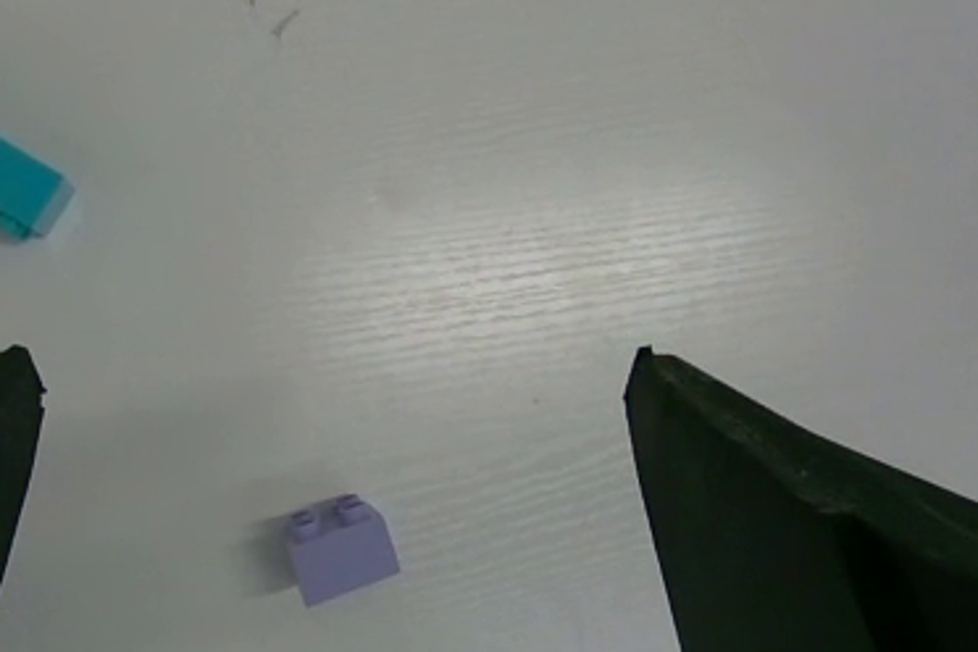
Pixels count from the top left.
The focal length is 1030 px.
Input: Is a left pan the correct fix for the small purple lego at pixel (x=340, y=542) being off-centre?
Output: yes
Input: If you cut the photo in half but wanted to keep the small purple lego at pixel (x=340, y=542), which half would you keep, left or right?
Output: left
